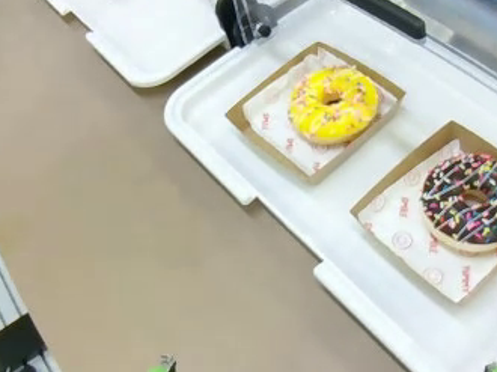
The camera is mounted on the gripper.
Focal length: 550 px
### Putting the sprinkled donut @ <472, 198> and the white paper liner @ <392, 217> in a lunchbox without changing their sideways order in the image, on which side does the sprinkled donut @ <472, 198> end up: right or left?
right

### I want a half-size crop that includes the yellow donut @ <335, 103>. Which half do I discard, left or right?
left

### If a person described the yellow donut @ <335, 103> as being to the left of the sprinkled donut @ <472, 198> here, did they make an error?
no

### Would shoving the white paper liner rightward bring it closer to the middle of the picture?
no

